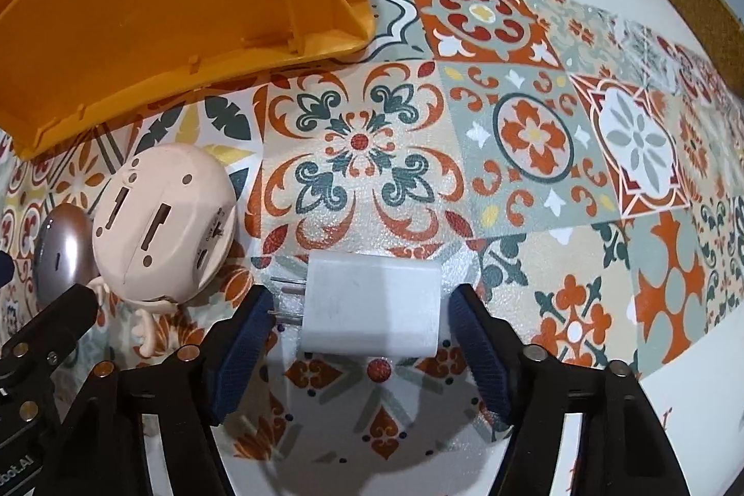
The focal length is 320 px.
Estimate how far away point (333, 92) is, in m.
0.155
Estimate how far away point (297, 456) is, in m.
0.102
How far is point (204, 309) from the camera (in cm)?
12.2
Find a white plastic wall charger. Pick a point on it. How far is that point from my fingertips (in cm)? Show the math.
Where the fingertips would meet: at (363, 296), depth ~ 12.9 cm
White plastic wall charger: at (371, 307), depth ~ 10.1 cm
Forward = object depth - fingertip depth = 10.1 - 12.9 = -2.8 cm
Right of the fingertips ~ 0.2 cm
Down from the fingertips ~ -0.4 cm
Total distance = sqrt(forward**2 + right**2 + down**2) = sqrt((-2.8)**2 + 0.2**2 + (-0.4)**2) = 2.8 cm
